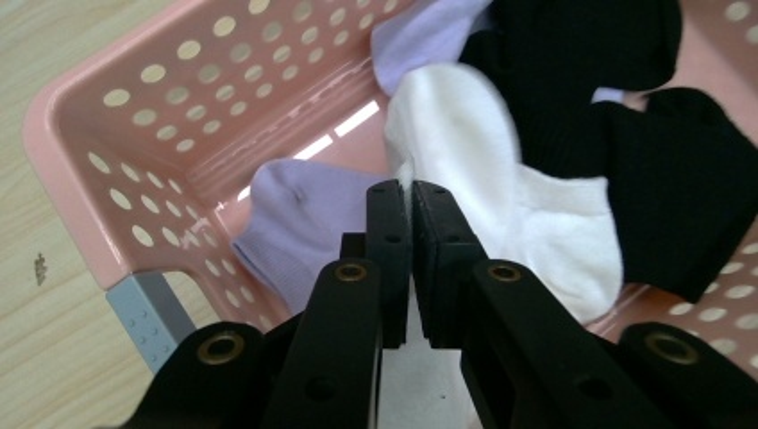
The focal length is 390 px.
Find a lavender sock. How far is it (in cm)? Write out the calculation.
Position in the image: (295, 222)
Edge pixels: (274, 291), (323, 164)
Span in pixels = √((323 − 274)² + (291 − 164)²) = 136 px
Physical span ≈ 6.6 cm
Depth = focal length × physical span / span in pixels = 390 × 6.6 / 136 = 18.9 cm
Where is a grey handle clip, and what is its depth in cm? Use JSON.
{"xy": [147, 310], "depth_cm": 11.0}
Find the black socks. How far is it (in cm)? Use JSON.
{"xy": [644, 161], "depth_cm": 17.4}
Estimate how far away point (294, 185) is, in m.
0.190
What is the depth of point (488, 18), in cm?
19.3
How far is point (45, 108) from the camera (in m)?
0.119
